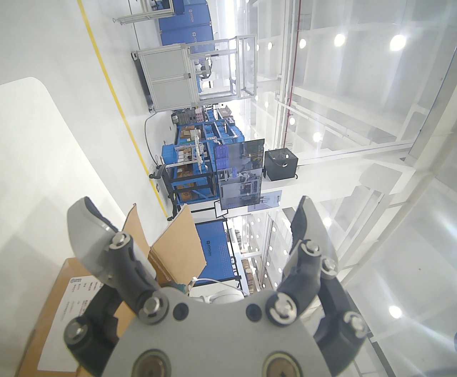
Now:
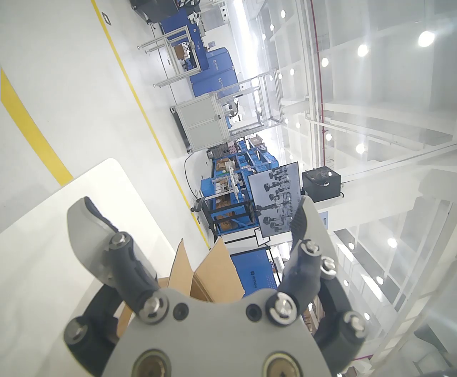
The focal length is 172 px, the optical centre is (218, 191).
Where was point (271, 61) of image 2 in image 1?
[251, 28]
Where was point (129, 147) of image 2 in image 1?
[74, 90]
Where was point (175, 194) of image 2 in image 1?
[131, 157]
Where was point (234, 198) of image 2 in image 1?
[197, 169]
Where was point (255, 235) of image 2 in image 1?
[214, 207]
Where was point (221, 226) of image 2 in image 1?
[181, 196]
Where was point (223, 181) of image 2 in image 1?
[187, 150]
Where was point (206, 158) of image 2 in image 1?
[170, 122]
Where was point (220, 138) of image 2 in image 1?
[188, 100]
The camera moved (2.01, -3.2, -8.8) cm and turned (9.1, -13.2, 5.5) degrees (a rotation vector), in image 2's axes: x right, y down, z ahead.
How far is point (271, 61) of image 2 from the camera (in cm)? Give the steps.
In image 1: (251, 28)
Lens distortion: too large to triangulate
Depth by eye ≈ 695.1 cm
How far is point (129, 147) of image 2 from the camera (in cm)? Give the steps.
In image 1: (74, 90)
Lens distortion: too large to triangulate
Depth by eye ≈ 164.8 cm
